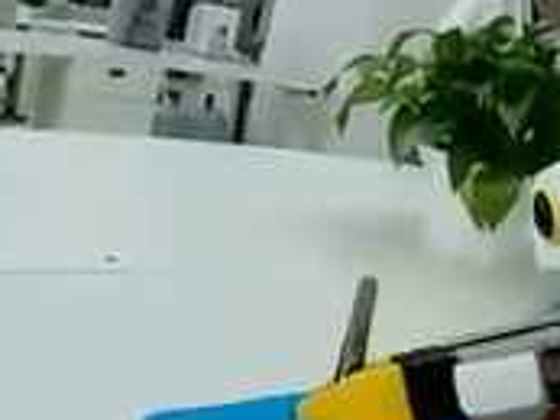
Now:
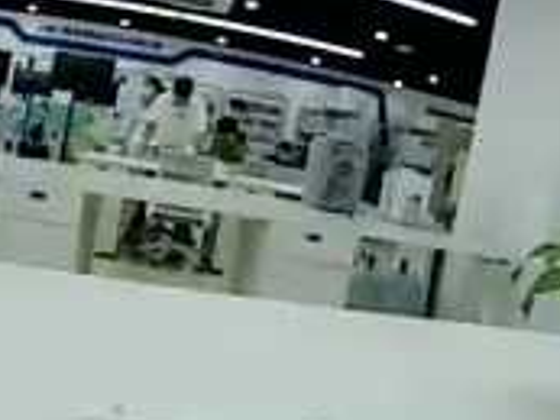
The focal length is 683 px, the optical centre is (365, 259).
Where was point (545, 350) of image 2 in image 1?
[360, 174]
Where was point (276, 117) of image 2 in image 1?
out of view
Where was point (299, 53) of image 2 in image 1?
out of view
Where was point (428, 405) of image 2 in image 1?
[238, 230]
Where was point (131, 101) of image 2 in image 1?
out of view
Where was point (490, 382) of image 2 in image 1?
[303, 207]
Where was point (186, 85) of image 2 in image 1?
out of view
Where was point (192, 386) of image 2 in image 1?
out of view
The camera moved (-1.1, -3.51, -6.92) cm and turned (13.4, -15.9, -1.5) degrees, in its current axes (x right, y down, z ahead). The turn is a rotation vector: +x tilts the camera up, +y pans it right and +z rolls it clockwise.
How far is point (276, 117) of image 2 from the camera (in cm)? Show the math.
Same point in image 1: out of view, so can't triangulate
Estimated depth ≈ 556.9 cm
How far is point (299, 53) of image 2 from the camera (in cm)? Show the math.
Same point in image 1: out of view, so can't triangulate
Estimated depth ≈ 547.6 cm
